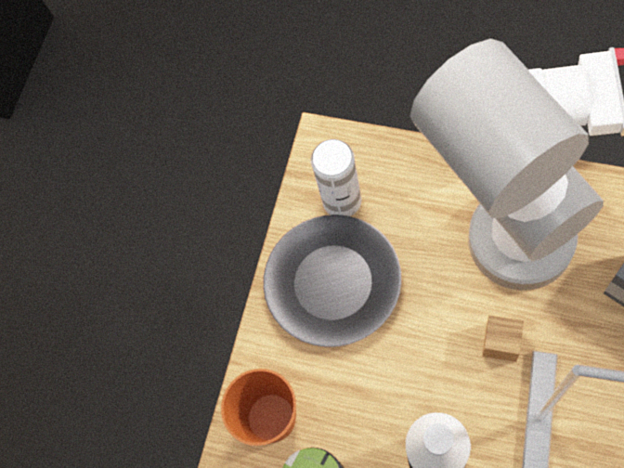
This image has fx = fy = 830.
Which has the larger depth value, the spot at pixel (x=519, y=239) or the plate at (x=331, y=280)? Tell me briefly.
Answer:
The farther one is the plate at (x=331, y=280).
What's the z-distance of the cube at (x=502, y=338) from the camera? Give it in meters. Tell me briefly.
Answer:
I'd say 0.984 m.
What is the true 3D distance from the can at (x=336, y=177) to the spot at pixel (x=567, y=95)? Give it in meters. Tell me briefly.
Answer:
Somewhere around 0.298 m.
